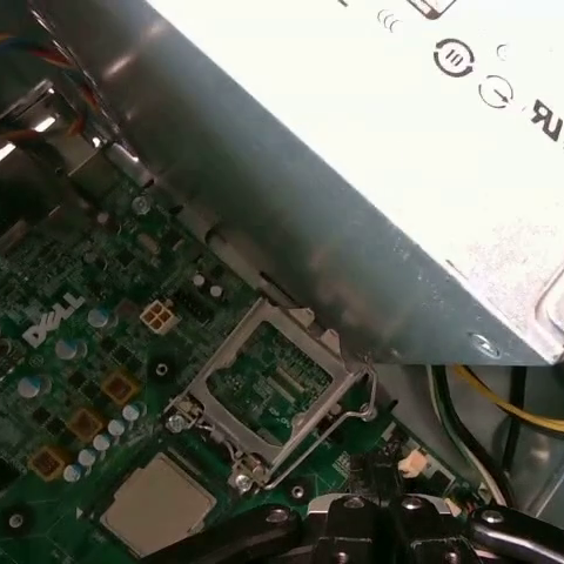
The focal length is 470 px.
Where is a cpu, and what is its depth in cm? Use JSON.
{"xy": [160, 507], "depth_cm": 17.8}
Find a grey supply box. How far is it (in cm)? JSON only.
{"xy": [441, 176], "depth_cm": 6.8}
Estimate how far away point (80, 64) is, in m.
0.137
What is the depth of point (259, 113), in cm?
7.0
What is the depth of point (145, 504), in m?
0.177
